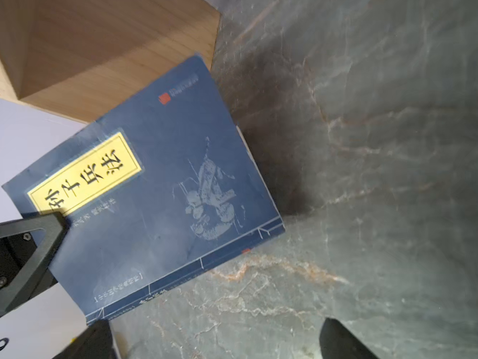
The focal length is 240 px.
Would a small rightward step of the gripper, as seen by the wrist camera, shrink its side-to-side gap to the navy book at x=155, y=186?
No.
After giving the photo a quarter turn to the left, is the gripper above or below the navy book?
Above.
